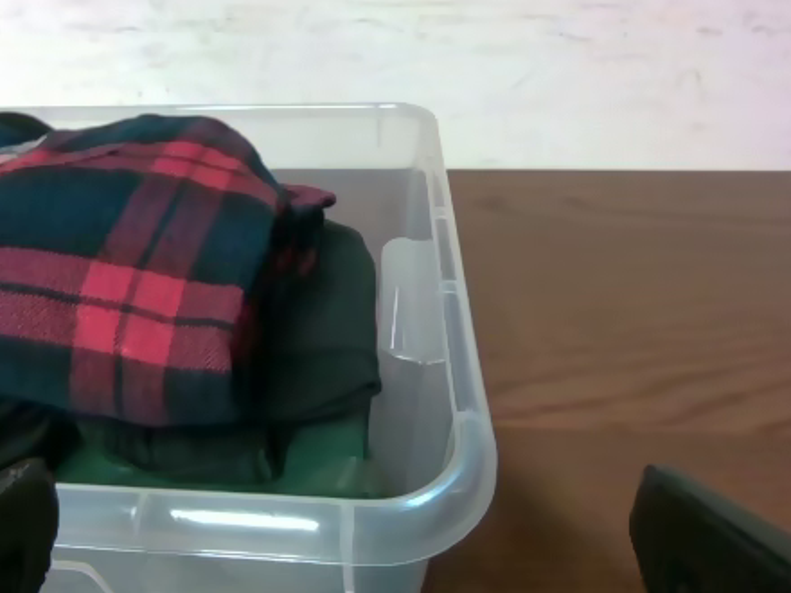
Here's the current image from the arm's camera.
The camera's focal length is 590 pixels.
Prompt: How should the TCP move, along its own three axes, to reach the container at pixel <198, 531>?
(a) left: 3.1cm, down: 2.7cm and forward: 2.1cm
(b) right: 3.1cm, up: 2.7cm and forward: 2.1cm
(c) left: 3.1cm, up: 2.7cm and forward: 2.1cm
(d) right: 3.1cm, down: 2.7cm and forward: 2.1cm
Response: a

